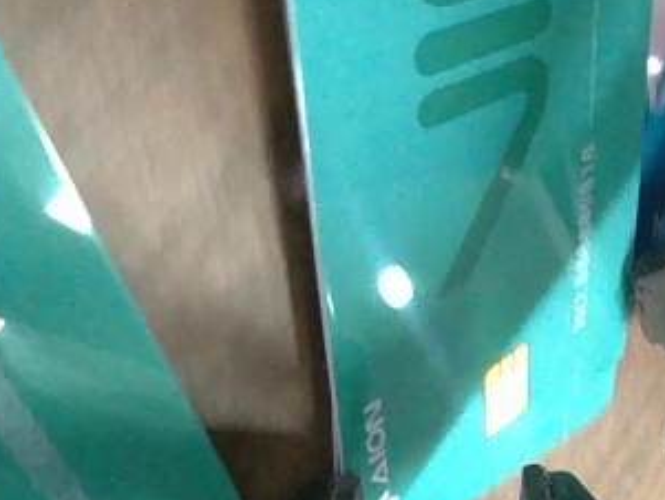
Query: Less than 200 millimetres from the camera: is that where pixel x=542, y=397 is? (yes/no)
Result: Yes.
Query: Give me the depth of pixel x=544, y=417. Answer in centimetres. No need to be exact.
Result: Approx. 12 centimetres.
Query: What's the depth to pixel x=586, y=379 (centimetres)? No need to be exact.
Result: Approx. 12 centimetres.
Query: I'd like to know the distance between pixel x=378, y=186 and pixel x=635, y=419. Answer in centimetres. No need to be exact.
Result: Approx. 8 centimetres.
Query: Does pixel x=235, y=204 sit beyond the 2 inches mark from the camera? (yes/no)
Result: Yes.
